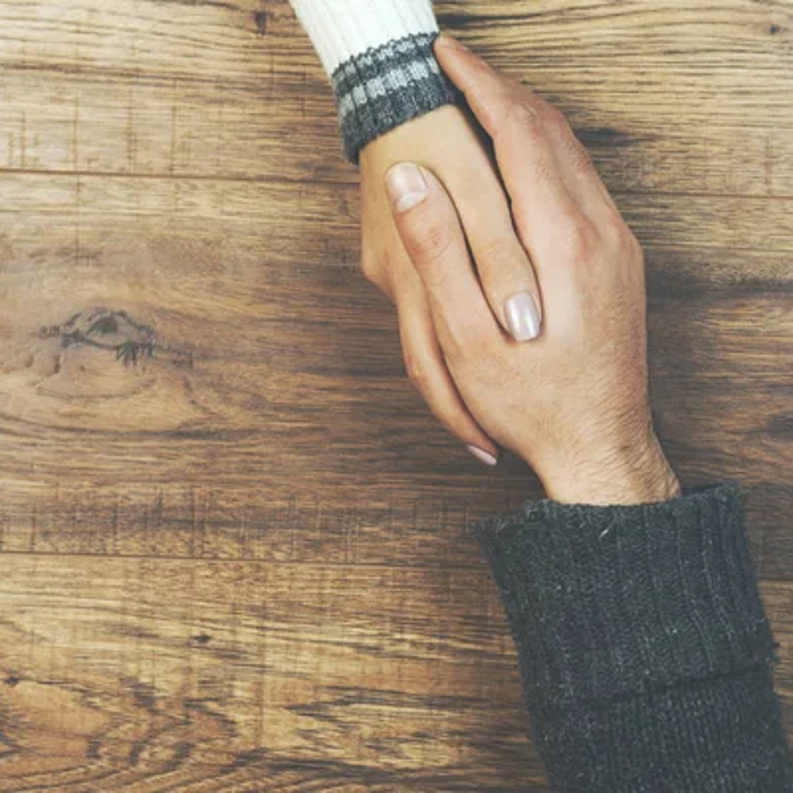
Q1. Please report the distance between the lens and the striped knit cuff at (389, 90). I need it in inches.
A1. Close to 28.3 inches.

